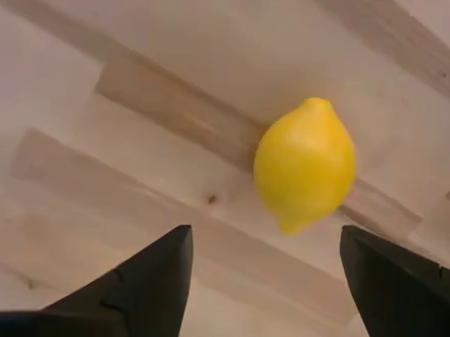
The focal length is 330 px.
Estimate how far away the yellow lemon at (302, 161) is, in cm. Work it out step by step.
Physical size ~ 4.5 cm
Endpoints: (278, 120), (332, 211)
Size in pixels = sqrt((332 - 278)**2 + (211 - 120)**2) = 106 px
Distance from the camera = focal length * physical size / size in pixels = 330 * 4.5 / 106 = 14.0 cm
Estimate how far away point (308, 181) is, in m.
0.133
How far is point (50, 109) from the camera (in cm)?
14.9
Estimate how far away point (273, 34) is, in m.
0.140
